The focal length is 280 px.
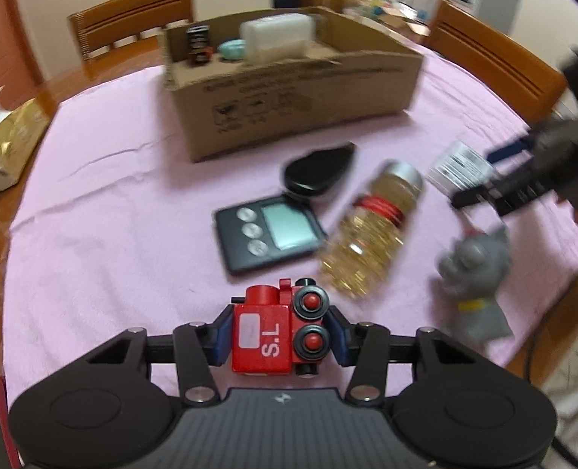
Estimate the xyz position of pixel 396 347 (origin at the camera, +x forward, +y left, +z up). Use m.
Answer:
(0.094, -0.041, -0.042)

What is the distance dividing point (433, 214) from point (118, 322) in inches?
9.75

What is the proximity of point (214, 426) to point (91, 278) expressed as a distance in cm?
17.5

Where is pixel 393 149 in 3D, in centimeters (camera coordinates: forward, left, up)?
(24.9, -10.1, 8.2)

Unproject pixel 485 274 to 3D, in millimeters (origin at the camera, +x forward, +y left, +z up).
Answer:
(129, -110, -21)

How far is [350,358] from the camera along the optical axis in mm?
100

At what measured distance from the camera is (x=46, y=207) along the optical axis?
20.0 cm

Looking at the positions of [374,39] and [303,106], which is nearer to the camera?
[303,106]

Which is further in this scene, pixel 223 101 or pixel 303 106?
pixel 303 106

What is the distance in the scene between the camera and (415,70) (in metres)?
0.231

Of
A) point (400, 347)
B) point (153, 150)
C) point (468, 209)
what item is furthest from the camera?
point (153, 150)

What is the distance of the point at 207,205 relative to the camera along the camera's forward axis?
0.204 m

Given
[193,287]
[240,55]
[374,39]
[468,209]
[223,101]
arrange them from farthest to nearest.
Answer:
[240,55] > [374,39] > [468,209] > [223,101] > [193,287]

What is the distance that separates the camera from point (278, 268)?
0.178 meters

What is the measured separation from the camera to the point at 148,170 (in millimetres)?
223

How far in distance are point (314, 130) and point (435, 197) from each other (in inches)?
5.04

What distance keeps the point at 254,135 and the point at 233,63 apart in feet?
0.572

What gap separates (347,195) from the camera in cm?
21.4

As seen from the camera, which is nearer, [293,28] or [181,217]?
[181,217]

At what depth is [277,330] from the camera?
0.409 feet

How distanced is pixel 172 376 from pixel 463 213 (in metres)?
0.254

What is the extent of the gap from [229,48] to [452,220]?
336 millimetres

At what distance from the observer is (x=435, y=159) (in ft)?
0.812
